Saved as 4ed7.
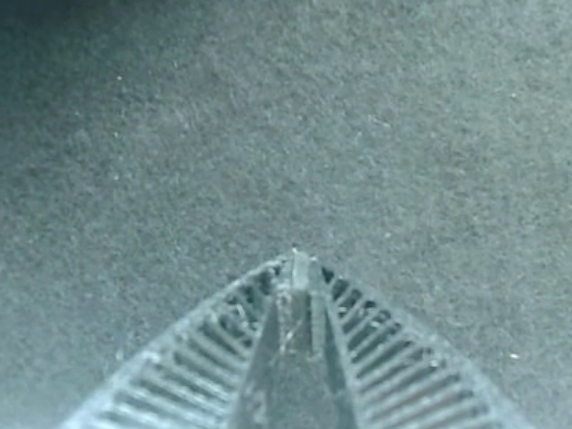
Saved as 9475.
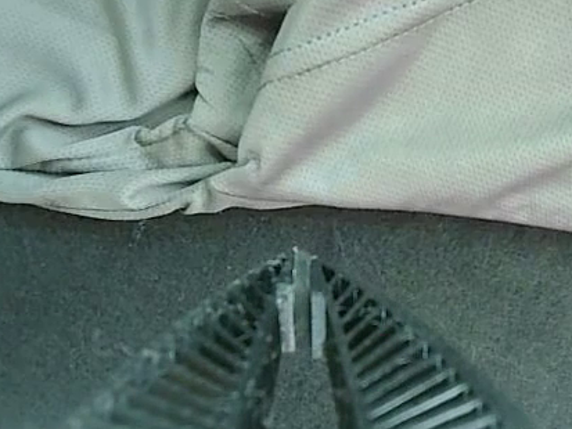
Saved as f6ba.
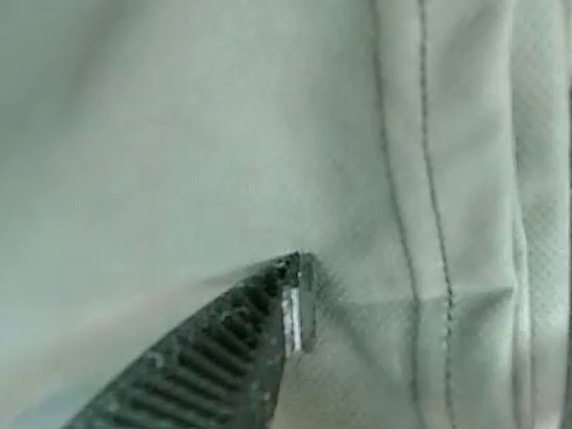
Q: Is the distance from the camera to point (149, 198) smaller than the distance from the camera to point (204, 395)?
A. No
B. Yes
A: A
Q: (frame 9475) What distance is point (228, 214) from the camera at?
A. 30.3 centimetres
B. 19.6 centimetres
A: B
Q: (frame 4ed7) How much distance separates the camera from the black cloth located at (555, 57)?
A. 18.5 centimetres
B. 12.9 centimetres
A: B
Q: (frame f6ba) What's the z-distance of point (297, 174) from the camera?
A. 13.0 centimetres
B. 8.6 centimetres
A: A
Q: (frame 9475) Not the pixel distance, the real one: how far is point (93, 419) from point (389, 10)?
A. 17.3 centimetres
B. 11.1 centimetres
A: B
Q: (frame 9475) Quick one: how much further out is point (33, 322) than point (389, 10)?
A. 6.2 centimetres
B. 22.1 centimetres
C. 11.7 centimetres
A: A
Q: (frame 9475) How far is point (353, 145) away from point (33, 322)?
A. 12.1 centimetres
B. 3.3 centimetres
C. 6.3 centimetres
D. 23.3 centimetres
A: A
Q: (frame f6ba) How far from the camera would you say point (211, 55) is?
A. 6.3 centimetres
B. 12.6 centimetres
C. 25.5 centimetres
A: B
